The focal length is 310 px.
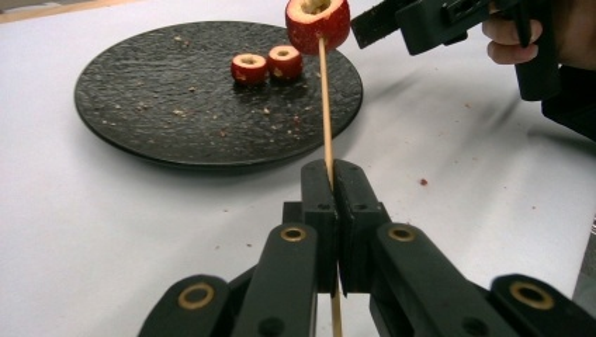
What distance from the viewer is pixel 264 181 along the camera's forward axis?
0.624ft

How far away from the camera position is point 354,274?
0.078 metres

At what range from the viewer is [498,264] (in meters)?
0.161

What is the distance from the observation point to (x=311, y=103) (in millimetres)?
233

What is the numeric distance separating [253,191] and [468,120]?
194 millimetres

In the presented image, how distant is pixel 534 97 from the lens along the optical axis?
229 mm

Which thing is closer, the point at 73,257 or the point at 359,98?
the point at 73,257

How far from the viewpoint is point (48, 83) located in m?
0.247

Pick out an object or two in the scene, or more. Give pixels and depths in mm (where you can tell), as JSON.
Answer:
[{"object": "plate", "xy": [162, 120], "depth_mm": 204}, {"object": "skewer", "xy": [325, 106]}]

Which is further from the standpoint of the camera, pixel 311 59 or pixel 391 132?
pixel 311 59

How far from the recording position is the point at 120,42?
0.252 metres

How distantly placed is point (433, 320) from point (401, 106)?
24.2cm

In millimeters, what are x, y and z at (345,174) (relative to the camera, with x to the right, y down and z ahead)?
(14, 2, 94)

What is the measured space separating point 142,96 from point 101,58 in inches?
2.01

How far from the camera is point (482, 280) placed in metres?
0.154

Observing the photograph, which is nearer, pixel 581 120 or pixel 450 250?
pixel 450 250

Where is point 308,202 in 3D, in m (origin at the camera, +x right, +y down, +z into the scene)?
(0.003, 0.009, 0.081)

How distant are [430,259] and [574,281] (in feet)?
0.512
